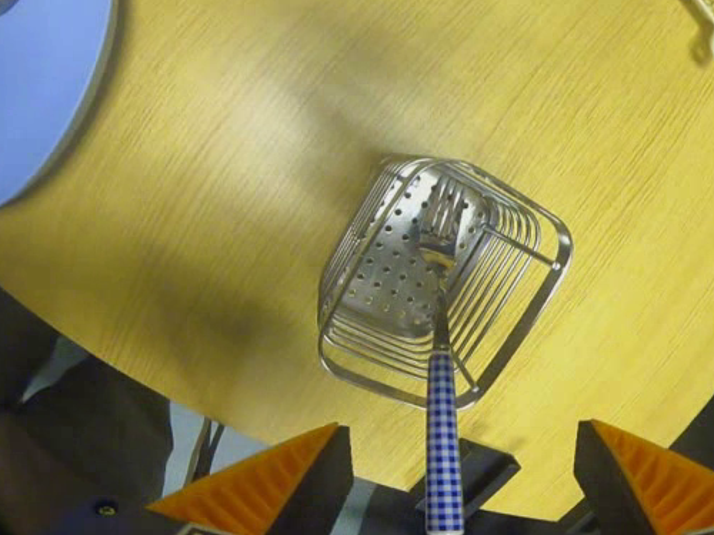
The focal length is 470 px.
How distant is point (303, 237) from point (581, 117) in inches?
7.50

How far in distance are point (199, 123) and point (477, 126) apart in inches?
6.35

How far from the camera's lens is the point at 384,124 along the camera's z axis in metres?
0.252

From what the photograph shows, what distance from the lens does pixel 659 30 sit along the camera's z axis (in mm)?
235

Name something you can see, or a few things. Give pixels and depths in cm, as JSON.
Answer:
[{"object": "blue-and-white checked handle", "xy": [443, 390], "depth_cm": 18.1}, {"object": "round wooden table", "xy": [347, 4], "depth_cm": 23.0}]

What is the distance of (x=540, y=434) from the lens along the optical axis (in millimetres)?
325

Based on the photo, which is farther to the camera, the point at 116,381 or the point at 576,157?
the point at 116,381

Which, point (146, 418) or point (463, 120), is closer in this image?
point (463, 120)

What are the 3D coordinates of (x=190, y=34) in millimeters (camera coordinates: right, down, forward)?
(-106, -149, 229)

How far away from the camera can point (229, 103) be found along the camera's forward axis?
0.243 m

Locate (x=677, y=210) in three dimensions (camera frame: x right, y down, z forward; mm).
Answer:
(225, -46, 274)

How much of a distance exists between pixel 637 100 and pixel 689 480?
273mm

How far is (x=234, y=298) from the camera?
27.7cm

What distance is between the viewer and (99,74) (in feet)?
0.712

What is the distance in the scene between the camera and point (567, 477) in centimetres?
34.5

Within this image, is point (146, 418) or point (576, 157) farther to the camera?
point (146, 418)

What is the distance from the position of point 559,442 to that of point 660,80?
33.1cm

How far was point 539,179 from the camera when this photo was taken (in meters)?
0.264
